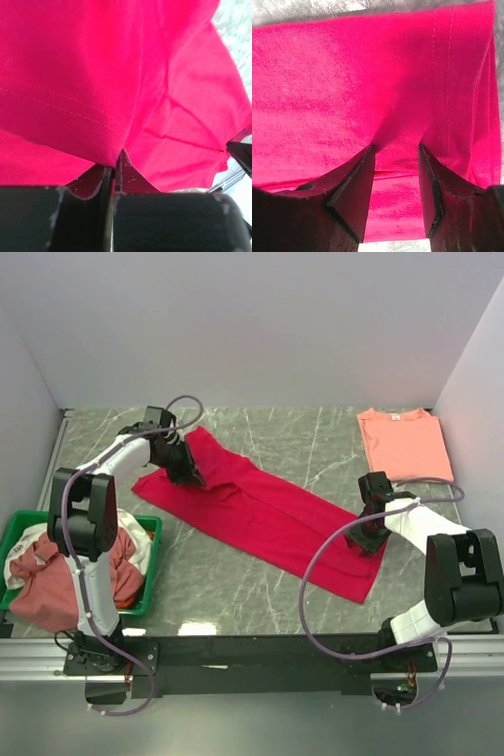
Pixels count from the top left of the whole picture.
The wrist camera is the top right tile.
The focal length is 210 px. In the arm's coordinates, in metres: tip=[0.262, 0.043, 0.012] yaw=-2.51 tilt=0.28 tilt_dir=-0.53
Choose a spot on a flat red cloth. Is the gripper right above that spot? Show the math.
Flat red cloth: at (336, 78)
Where the gripper would land: (396, 148)
Offset right in the image ≈ -0.035 m
Offset up in the image ≈ 0.053 m
Image right, in the arm's axes = (cos(yaw), sin(yaw)) = (cos(-2.51), sin(-2.51)) = (-0.807, -0.590)
Image up, in the arm's axes = (-sin(yaw), cos(yaw)) = (0.590, -0.807)
Move = offset right * image right + offset up * image up = -0.035 * (-0.807, -0.590) + 0.053 * (0.590, -0.807) = (0.060, -0.022) m
Target = tip + move = (0.262, 0.043) + (0.060, -0.022) = (0.322, 0.021) m
Length of the move = sqrt(0.060^2 + (-0.022)^2) = 0.064 m
Lined up (within 0.02 m)? 0.064 >= 0.02, so no
